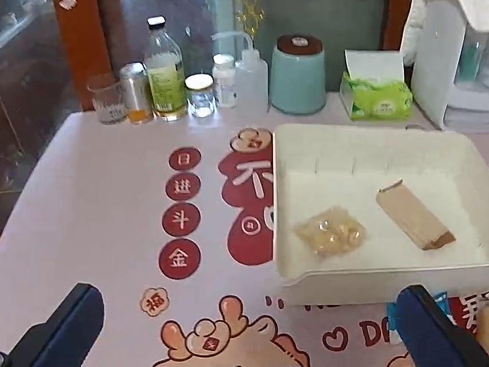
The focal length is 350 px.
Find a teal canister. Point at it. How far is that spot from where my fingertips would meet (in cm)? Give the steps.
Where the fingertips would meet: pixel (244, 280), depth ≈ 13.1 cm
Teal canister: pixel (299, 68), depth ≈ 60.6 cm
Ahead = object depth − fingertip depth = 60.6 − 13.1 = 47.5 cm
Right of the fingertips ≈ 9.9 cm
Down from the fingertips ≈ -25.3 cm
Straight-line distance = √(ahead² + right² + down²) = √(47.5² + 9.9² + (-25.3)²) = 54.7 cm
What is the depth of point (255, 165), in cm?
57.2
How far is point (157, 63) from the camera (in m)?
0.609
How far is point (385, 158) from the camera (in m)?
0.519
